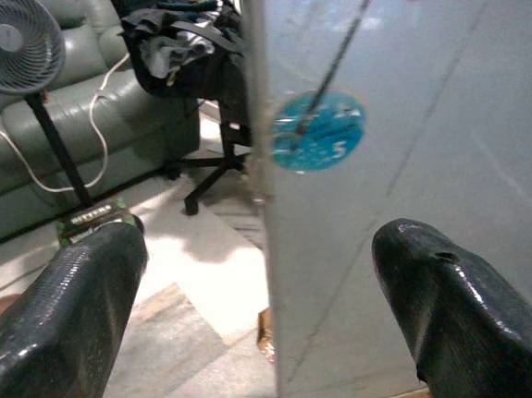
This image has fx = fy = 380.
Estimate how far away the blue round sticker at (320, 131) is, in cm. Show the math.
Actual size ≈ 7.5 cm
Edge pixels: (273, 133), (363, 130)
Size in the image = √((363 − 273)² + (133 − 130)²) = 90 px
Depth = focal length × actual size ÷ size in the image = 380 × 7.5 ÷ 90 = 31.7 cm
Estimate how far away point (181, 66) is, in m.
1.08
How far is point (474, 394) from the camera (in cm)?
6.5
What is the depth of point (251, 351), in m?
0.94
